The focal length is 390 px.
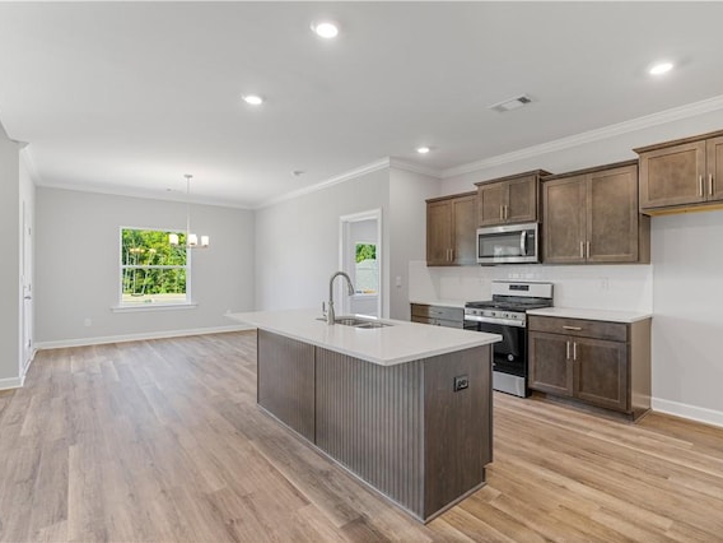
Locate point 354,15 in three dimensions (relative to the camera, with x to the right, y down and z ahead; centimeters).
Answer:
(-4, -140, 212)

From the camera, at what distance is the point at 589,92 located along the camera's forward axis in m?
2.93

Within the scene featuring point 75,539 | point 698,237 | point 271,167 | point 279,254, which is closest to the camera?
point 75,539

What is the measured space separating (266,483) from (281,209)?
18.6 ft

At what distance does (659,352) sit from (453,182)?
3.06 metres

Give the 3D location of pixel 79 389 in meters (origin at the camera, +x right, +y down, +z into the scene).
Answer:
(-3.00, 1.26, 4.27)

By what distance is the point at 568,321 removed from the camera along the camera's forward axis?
3.42 metres

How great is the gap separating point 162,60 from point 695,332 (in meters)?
4.58

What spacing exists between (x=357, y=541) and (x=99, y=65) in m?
3.31

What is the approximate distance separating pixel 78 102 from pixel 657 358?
548 centimetres

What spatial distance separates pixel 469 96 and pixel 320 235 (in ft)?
11.7

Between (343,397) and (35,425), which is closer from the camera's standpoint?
(343,397)

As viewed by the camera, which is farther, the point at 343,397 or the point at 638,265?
the point at 638,265

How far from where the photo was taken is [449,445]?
2.07 meters

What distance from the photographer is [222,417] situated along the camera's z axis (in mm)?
3417

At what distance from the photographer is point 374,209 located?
197 inches

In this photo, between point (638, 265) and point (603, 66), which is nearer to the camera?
point (603, 66)

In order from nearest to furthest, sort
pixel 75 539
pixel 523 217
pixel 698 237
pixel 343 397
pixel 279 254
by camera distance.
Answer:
pixel 75 539, pixel 343 397, pixel 698 237, pixel 523 217, pixel 279 254

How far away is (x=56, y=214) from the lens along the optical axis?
6.52 metres

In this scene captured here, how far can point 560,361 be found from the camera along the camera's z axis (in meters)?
3.46

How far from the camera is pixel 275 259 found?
7.60 metres

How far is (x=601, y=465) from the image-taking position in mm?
2434

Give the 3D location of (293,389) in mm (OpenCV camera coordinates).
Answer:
(-535, 935, 3091)
